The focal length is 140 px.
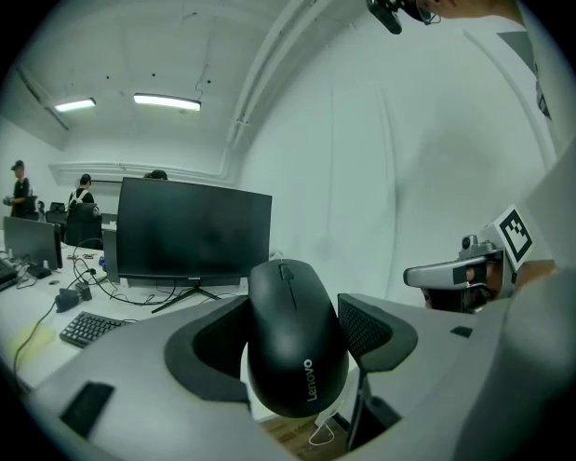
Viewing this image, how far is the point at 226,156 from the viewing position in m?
2.79

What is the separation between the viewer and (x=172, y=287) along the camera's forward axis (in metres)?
0.51

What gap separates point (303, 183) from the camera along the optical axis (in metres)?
0.86

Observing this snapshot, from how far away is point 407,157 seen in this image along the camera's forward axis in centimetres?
34.6

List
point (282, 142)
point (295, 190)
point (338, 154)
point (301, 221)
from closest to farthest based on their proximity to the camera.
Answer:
point (338, 154) → point (301, 221) → point (295, 190) → point (282, 142)

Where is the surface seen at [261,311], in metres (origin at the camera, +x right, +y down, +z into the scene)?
(-0.018, 0.055, 0.087)

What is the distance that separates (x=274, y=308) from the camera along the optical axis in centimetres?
8.4

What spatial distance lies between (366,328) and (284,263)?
0.08 m

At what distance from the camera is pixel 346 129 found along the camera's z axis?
571 millimetres

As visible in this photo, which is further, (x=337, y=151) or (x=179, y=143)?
(x=179, y=143)

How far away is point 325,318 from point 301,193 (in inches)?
33.30

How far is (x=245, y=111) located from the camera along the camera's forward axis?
186.2 centimetres

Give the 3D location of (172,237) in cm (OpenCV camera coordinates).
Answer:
(-40.7, 2.7, 41.9)

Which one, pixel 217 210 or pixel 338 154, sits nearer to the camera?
pixel 217 210

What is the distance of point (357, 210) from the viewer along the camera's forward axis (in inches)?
20.41

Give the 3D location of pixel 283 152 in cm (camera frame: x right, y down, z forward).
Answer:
(-4.6, -72.4, 119.8)

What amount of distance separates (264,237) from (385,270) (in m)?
0.48

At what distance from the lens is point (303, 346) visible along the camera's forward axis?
68 mm

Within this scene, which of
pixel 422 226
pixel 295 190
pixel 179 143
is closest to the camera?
pixel 422 226

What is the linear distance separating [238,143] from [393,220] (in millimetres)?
3391

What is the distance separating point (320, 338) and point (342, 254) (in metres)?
0.54

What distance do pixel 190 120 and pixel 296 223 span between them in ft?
11.17
